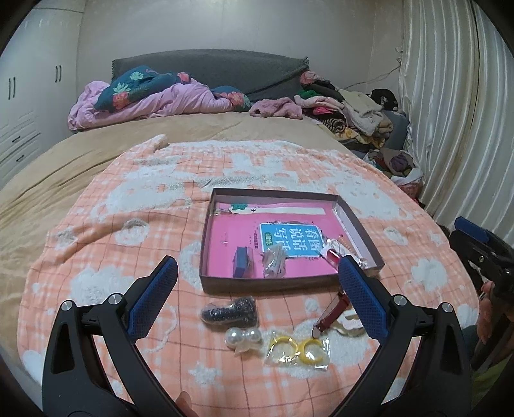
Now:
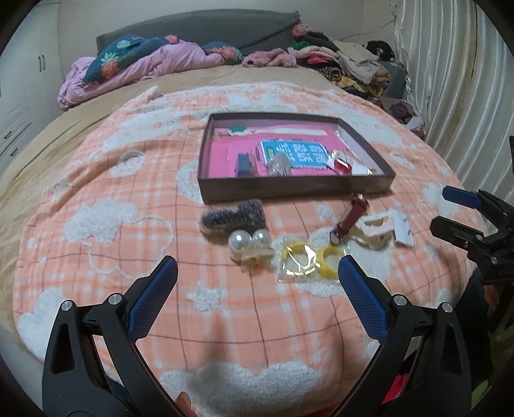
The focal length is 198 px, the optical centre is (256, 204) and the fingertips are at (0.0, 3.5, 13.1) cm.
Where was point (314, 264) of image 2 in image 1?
[295, 355]
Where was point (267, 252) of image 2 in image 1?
[256, 347]
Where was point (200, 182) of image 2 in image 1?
[200, 276]
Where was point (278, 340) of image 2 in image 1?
[260, 408]
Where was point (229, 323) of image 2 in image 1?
[222, 394]
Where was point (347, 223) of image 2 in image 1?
[329, 319]
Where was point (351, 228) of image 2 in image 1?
[333, 323]
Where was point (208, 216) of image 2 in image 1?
[208, 312]
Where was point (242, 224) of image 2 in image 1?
[237, 320]
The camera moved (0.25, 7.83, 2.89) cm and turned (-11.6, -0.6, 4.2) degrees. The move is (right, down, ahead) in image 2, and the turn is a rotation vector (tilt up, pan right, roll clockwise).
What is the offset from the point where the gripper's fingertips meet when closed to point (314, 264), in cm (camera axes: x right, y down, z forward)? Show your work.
Same point in image 1: (295, 355)
Lens distortion: too large to triangulate
Estimated depth ≈ 20.2 cm
Right of the camera ≈ 6.3 cm
Down from the camera ≈ 6.6 cm
From the fingertips = (right, down, depth) - fingertips = (6.3, 6.6, 20.2) - (0.0, 3.5, 13.1) = (6.3, 3.1, 7.1) cm
If I closed now, would that point be between the fingertips? no
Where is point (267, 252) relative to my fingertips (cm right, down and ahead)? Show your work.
Same point in image 1: (256, 347)
Lens distortion: too large to triangulate
Estimated depth ≈ 19.2 cm
Right of the camera = (x - centre x) * depth / focal length = (267 - 256) * 19.2 / 198 = 1.1 cm
Down from the camera = (y - centre y) * depth / focal length = (252 - 204) * 19.2 / 198 = 4.7 cm
From the fingertips = (right, down, depth) - fingertips = (1.1, 4.7, 19.2) - (0.0, 3.5, 13.1) = (1.1, 1.2, 6.1) cm
If I closed now, would that point be between the fingertips? no
